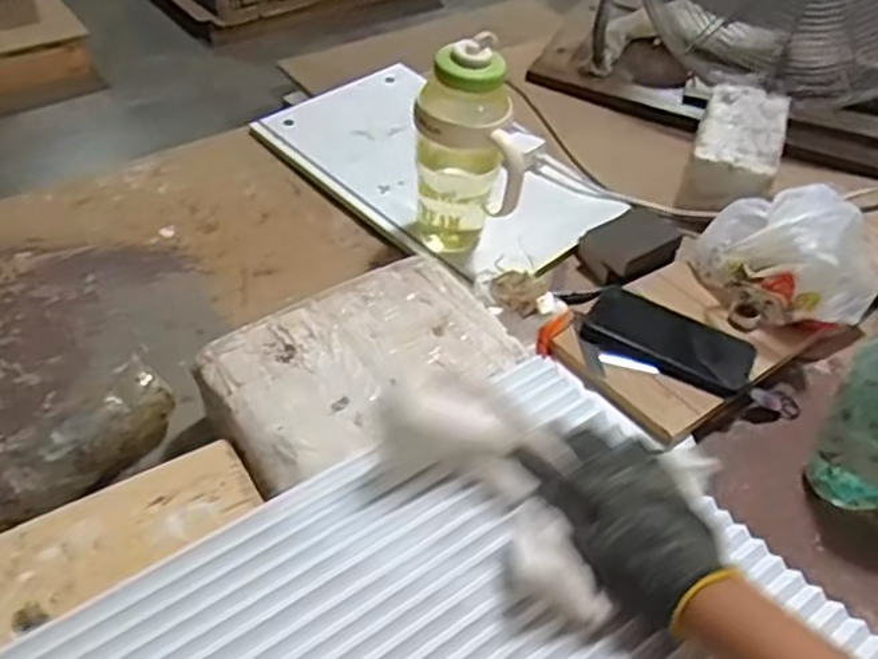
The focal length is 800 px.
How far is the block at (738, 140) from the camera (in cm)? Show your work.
Endpoints: (754, 88), (716, 211)
Physical size ~ 17.5 cm
Size in the image = sqrt((754 - 716)**2 + (211 - 88)**2) = 129 px
Distance from the camera = focal length * physical size / size in the image = 800 * 17.5 / 129 = 108.5 cm
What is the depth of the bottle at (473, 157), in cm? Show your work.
Endpoints: (462, 38), (469, 252)
Physical size ~ 23.3 cm
Size in the image = sqrt((469 - 462)**2 + (252 - 38)**2) = 214 px
Distance from the camera = focal length * physical size / size in the image = 800 * 23.3 / 214 = 87.1 cm
